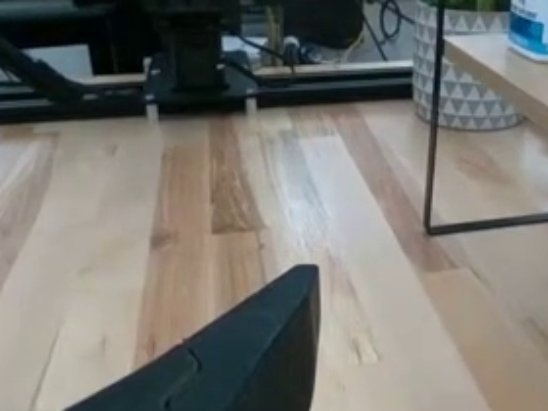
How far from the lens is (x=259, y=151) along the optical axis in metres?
0.63

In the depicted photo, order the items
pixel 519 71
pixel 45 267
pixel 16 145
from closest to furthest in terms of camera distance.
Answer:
1. pixel 519 71
2. pixel 45 267
3. pixel 16 145

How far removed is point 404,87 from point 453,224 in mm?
315

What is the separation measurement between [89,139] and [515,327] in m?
0.47

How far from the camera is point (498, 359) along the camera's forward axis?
33.9 cm

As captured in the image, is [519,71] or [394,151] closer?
[519,71]

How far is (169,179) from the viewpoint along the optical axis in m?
0.58

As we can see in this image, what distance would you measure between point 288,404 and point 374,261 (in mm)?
356

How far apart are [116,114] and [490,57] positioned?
1.591 ft

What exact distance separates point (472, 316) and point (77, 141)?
17.75 inches

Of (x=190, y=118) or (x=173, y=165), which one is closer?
(x=173, y=165)

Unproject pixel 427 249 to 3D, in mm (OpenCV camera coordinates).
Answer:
(110, 32, 444)

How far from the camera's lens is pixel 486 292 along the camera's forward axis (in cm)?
39.3

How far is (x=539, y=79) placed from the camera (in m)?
0.31

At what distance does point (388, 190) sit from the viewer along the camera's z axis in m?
0.53

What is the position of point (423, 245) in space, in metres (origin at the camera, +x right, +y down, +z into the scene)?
(0.109, 0.029, 0.450)

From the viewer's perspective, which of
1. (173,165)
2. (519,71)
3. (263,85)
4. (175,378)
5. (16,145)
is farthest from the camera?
(263,85)

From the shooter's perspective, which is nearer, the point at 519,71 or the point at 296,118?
the point at 519,71

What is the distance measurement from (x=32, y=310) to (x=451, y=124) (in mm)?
429

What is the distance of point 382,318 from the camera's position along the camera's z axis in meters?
0.38

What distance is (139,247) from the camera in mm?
476

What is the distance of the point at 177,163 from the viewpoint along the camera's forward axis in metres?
0.61

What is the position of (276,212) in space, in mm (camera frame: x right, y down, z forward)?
(5, 5, 512)
